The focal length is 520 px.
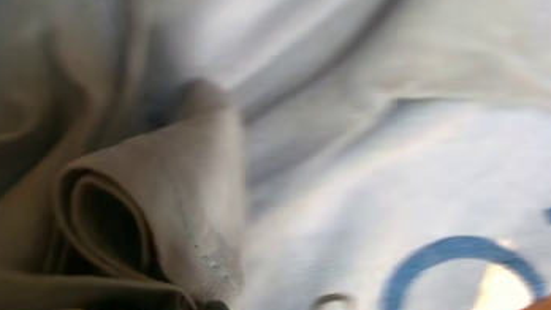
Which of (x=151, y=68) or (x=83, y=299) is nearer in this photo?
(x=83, y=299)

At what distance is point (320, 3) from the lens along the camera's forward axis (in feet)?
0.495

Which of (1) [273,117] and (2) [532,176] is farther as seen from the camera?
(2) [532,176]

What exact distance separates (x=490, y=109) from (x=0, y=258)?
15.0 centimetres

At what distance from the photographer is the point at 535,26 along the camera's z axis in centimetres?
16.5

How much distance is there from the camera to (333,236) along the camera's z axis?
0.572ft

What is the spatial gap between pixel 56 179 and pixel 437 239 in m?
0.129

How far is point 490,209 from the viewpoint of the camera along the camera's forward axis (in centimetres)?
19.1

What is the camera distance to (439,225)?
18.6 cm

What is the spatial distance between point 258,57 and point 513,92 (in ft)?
0.265

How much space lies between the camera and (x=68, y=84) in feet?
0.428

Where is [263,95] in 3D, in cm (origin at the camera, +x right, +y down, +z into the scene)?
(-0.4, -1.7, 15.0)

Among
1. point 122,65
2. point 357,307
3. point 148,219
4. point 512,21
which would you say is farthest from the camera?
point 357,307

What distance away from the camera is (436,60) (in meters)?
0.158

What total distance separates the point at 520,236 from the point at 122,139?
14.5 cm

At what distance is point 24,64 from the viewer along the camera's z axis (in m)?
0.127

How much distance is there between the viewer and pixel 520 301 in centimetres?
20.6

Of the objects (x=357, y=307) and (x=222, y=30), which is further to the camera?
(x=357, y=307)

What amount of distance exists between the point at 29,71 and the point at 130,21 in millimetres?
30

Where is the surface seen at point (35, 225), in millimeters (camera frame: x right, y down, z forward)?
(-62, 19, 127)

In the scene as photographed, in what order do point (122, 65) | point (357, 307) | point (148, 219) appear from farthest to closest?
point (357, 307), point (122, 65), point (148, 219)

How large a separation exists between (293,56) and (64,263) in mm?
85

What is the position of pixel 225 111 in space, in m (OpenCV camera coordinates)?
(-0.014, -0.012, 0.145)
